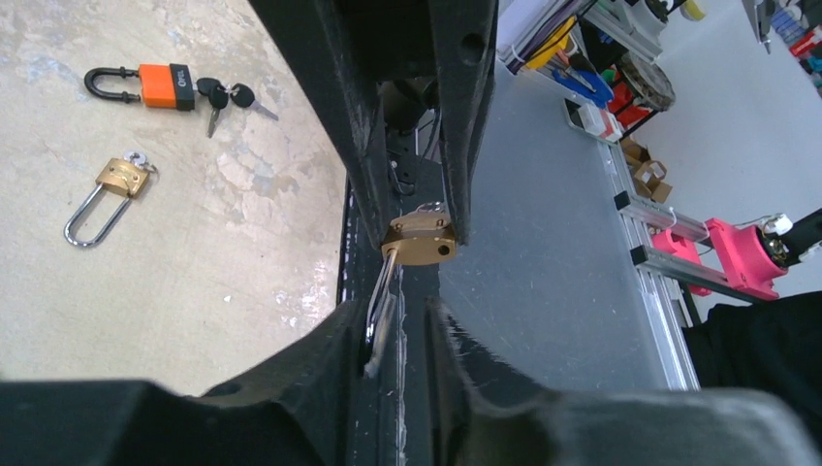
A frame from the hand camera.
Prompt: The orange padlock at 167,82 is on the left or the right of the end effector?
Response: Left for the orange padlock at 167,82.

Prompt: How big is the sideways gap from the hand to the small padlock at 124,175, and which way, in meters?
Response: It's 0.23 m left.

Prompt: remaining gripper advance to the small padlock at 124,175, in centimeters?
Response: I'd say 19 cm.

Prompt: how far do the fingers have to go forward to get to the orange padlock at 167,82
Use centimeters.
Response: The orange padlock at 167,82: 29 cm.

